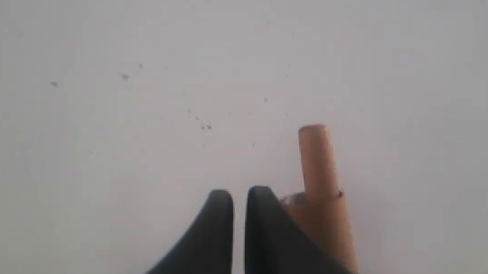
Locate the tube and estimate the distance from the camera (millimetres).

column 332, row 226, 314 mm

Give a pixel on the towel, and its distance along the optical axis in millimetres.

This photo doesn't show any towel.

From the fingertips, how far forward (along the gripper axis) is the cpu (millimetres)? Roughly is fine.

I can't see the cpu here.

